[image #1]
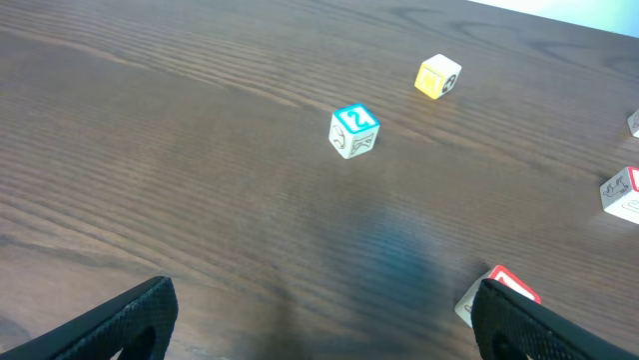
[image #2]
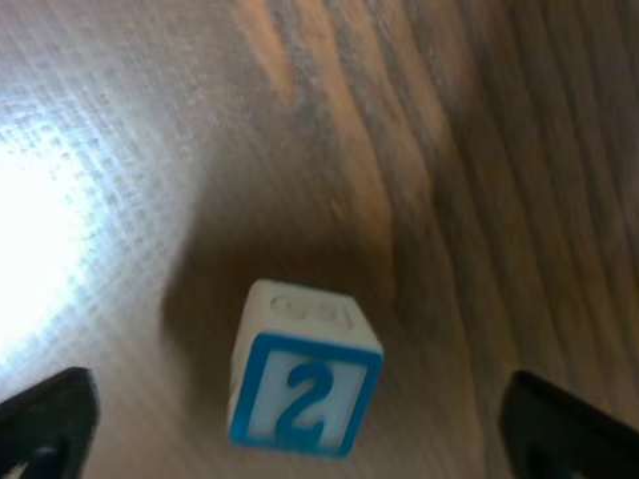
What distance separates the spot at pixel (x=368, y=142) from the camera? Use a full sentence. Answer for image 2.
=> The estimated depth of the spot at pixel (x=368, y=142) from the camera is 113 millimetres.
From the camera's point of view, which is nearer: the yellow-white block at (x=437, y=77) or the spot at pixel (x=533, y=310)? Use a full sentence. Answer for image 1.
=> Looking at the yellow-white block at (x=437, y=77) and the spot at pixel (x=533, y=310), the camera sits closer to the spot at pixel (x=533, y=310).
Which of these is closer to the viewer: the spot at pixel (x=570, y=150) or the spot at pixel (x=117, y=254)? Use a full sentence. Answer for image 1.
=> Out of the spot at pixel (x=570, y=150) and the spot at pixel (x=117, y=254), closest to the camera is the spot at pixel (x=117, y=254).
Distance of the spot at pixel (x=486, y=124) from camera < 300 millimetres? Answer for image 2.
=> Yes
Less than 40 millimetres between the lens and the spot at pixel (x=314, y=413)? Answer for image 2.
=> No
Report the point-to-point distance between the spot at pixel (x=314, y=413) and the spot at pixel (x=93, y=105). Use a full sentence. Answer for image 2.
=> The distance separating the spot at pixel (x=314, y=413) and the spot at pixel (x=93, y=105) is roughly 88 millimetres.
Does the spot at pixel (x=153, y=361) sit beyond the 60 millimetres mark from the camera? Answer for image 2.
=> Yes
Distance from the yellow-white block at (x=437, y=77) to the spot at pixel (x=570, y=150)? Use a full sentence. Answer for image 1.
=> The estimated distance from the yellow-white block at (x=437, y=77) to the spot at pixel (x=570, y=150) is 149 millimetres.
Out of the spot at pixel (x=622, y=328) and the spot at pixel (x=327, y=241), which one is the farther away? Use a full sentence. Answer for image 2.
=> Of the two, the spot at pixel (x=622, y=328) and the spot at pixel (x=327, y=241), the farther is the spot at pixel (x=622, y=328).
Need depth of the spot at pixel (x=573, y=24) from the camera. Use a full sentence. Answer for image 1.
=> Measured from the camera, the spot at pixel (x=573, y=24) is 497 millimetres away.
